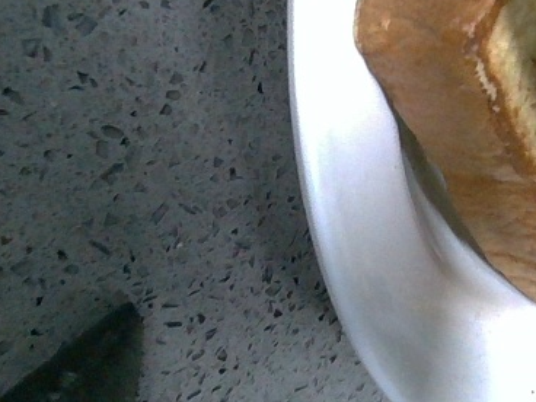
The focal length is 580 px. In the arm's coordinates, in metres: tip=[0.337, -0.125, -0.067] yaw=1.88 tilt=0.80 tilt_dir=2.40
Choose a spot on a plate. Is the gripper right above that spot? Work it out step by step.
Plate: at (490, 372)
Going straight down, the gripper lands at: (375, 329)
Error right in the picture ≈ 0.039 m
Error up in the picture ≈ -0.018 m
Picture right, in the arm's axes = (cos(yaw), sin(yaw)) = (cos(1.88), sin(1.88)) = (-0.304, 0.953)
Picture up, in the arm's axes = (-sin(yaw), cos(yaw)) = (-0.953, -0.304)
Move = error right × picture right + error up × picture up = 0.039 × (-0.304, 0.953) + (-0.018) × (-0.953, -0.304) = (0.005, 0.043) m
Target = tip + move = (0.337, -0.125) + (0.005, 0.043) = (0.342, -0.082) m
Distance to move = √(0.005² + 0.043²) = 0.043 m
Lined up (within 0.02 m)? 0.043 ≥ 0.02, so no
